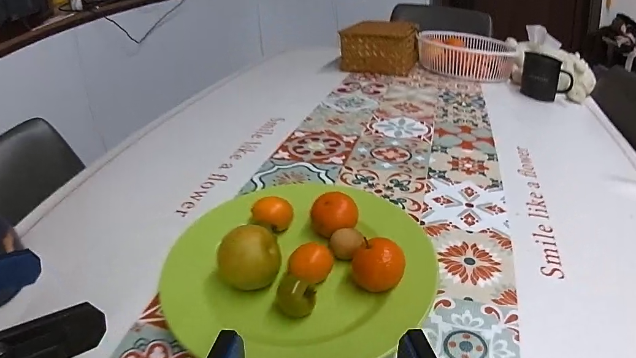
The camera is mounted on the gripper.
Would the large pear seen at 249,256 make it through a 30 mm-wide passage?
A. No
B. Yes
A.
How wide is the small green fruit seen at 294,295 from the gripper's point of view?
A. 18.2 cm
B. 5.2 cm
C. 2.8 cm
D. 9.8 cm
C.
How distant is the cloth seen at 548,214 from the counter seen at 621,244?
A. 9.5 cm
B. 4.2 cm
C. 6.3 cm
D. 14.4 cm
A.
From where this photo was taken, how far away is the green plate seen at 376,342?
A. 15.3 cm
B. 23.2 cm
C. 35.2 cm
B.
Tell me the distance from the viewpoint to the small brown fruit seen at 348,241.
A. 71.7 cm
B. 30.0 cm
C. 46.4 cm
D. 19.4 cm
B.
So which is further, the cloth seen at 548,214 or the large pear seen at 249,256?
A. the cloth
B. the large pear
A.
